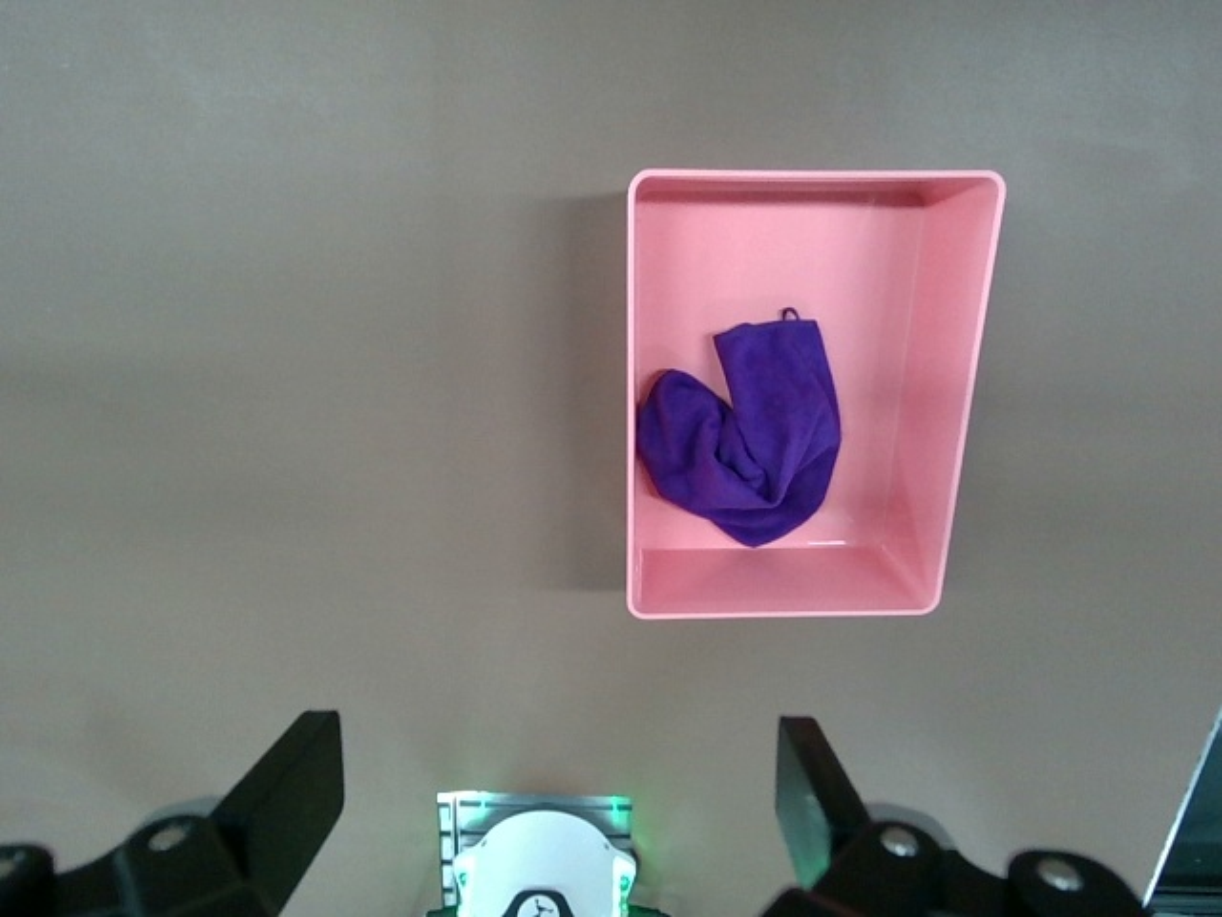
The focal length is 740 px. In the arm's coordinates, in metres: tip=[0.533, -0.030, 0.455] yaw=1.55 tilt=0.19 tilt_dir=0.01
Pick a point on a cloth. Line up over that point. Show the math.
Cloth: pixel (749, 467)
Spot straight below the gripper: (591, 362)
Offset right in the picture ≈ 0.123 m
Offset up in the picture ≈ -0.077 m
Picture right, in the arm's axes = (cos(yaw), sin(yaw)) = (cos(1.55), sin(1.55)) = (0.021, 1.000)
Picture up, in the arm's axes = (-sin(yaw), cos(yaw)) = (-1.000, 0.021)
Move = offset right × picture right + offset up × picture up = 0.123 × (0.021, 1.000) + (-0.077) × (-1.000, 0.021) = (0.080, 0.121) m
New position = tip + move = (0.533, -0.030) + (0.080, 0.121) = (0.613, 0.091) m
Distance to move = √(0.080² + 0.121²) = 0.145 m
Lined up before the move (within 0.02 m)? 0.145 ≥ 0.02, so no
